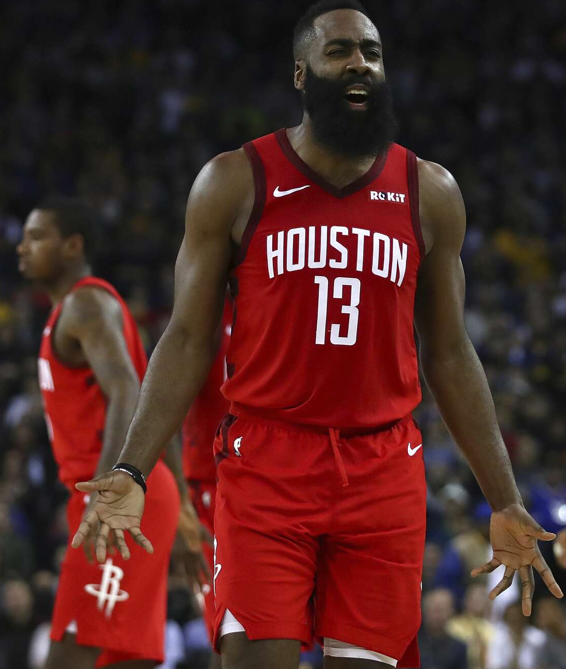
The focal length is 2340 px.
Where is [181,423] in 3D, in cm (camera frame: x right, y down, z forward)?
(-31, 27, 719)

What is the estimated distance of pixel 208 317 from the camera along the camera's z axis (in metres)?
7.12

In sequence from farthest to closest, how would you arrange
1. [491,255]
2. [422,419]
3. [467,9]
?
1. [467,9]
2. [491,255]
3. [422,419]

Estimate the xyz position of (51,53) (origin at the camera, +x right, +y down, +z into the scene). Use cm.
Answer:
(-346, -419, 3490)

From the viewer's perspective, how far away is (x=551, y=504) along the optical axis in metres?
21.4

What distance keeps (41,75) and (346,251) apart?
89.9 ft

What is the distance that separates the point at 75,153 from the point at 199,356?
25.2 m

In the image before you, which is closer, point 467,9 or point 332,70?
point 332,70

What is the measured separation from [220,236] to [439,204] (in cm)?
72

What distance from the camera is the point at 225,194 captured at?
6.94m

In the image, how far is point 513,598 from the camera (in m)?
17.8

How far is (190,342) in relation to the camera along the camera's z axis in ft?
23.2

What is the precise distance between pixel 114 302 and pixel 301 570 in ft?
12.1

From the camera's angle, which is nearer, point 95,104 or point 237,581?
point 237,581

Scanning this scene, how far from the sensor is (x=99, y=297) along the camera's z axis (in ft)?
33.3

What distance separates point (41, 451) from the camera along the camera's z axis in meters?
22.5

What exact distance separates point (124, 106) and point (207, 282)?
2714 cm

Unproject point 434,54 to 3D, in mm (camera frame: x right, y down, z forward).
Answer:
(2446, -4508, 37758)

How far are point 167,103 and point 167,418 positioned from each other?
27456 mm

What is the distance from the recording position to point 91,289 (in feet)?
33.5

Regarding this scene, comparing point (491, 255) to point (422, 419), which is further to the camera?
point (491, 255)

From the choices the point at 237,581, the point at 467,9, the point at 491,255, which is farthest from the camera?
the point at 467,9

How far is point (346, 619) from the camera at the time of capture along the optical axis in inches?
265
